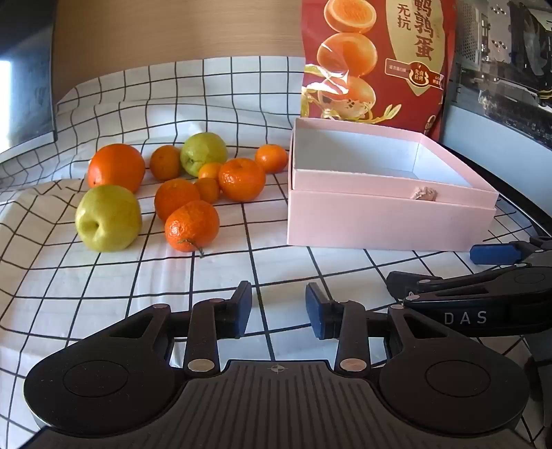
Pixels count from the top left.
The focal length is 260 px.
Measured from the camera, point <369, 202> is 18.9 cm away.
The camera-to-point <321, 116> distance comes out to 37.2 cm.
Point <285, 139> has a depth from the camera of 40.8 cm.
